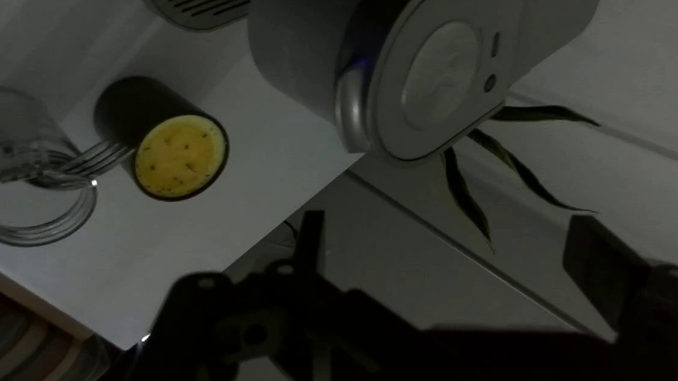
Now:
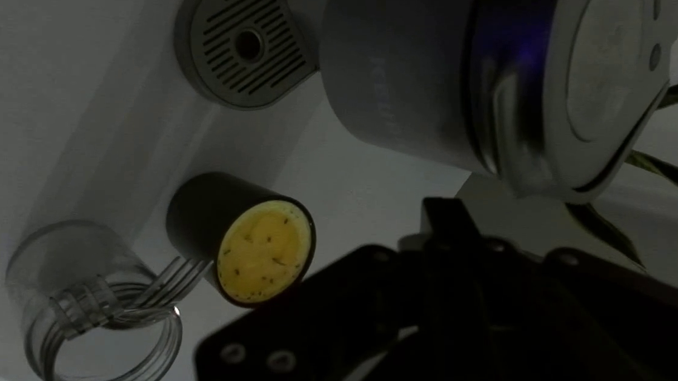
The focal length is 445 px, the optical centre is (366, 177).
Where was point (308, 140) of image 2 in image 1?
[242, 69]
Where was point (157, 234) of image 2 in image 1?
[84, 119]
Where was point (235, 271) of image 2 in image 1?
[151, 167]
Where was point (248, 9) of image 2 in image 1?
out of view
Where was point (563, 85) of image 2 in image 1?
[401, 87]
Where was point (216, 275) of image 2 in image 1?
[132, 165]
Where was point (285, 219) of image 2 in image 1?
[204, 134]
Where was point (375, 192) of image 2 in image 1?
[294, 130]
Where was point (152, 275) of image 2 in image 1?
[77, 151]
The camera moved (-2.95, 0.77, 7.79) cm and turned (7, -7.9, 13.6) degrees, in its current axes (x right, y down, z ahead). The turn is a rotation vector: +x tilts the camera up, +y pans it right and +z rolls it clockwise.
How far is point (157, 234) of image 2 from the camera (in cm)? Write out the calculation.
Same point in image 1: (84, 119)
Lens distortion: small
With the camera's turn undone = (84, 119) rotated by (-7, 7.9, -13.6) degrees = (164, 231)
Disparity in x = 164 - 157 = 7 px, too small to triangulate
Estimated depth ≈ 38.3 cm
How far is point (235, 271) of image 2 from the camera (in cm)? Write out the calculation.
Same point in image 1: (151, 167)
Lens distortion: small
With the camera's turn undone = (151, 167) rotated by (-7, 7.9, -13.6) degrees = (230, 262)
Disparity in y = 262 - 271 = -9 px, too small to triangulate
Estimated depth ≈ 33.6 cm
